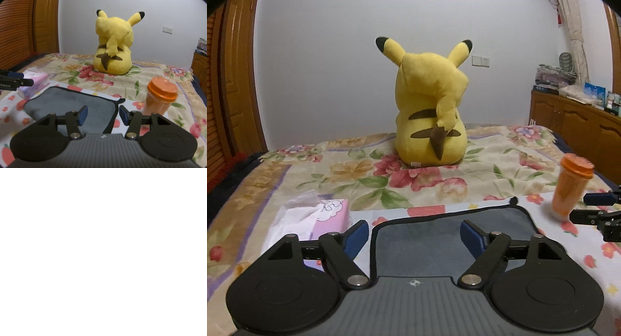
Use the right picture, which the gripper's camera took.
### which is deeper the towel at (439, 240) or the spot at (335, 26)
the spot at (335, 26)

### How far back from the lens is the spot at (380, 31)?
112.4cm

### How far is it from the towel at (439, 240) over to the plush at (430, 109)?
37.9cm

